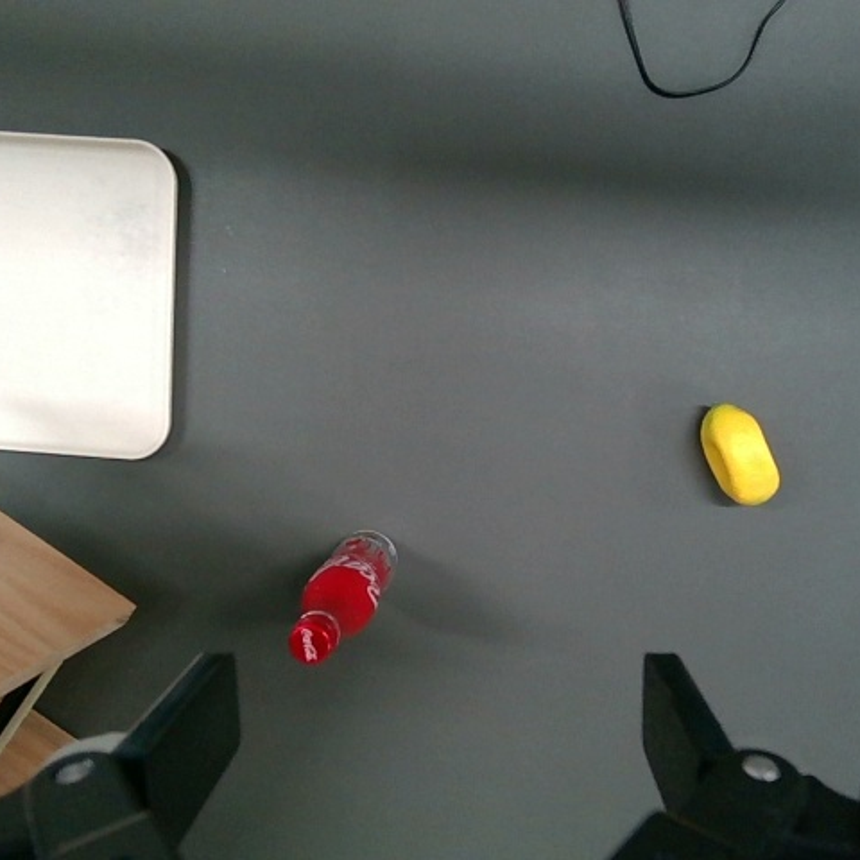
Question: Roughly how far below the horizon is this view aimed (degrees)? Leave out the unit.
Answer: 83

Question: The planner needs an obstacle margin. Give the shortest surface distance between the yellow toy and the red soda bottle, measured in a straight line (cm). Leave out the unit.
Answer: 27

